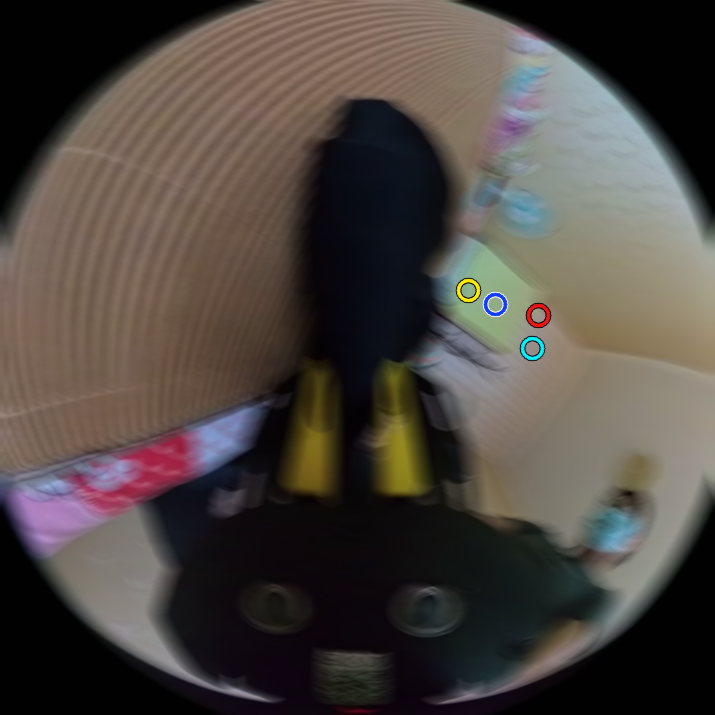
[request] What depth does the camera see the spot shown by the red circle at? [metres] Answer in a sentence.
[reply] The camera sees the spot shown by the red circle at a depth of 2.02 m.
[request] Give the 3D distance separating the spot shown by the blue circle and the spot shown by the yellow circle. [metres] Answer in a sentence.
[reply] From the spot shown by the blue circle to the spot shown by the yellow circle it is 0.37 m.
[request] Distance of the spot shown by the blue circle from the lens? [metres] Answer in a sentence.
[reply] Looking through the camera, the spot shown by the blue circle is about 2.01 m away.
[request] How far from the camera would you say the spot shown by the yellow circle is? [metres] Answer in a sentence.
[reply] The spot shown by the yellow circle is at a depth of 2.02 m.
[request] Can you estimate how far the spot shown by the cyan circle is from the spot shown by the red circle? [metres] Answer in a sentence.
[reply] Measured point to point, the spot shown by the red circle and the spot shown by the cyan circle are 0.42 m apart.
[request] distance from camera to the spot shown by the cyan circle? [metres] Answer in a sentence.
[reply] The camera is separated from the spot shown by the cyan circle by 2.12 m.
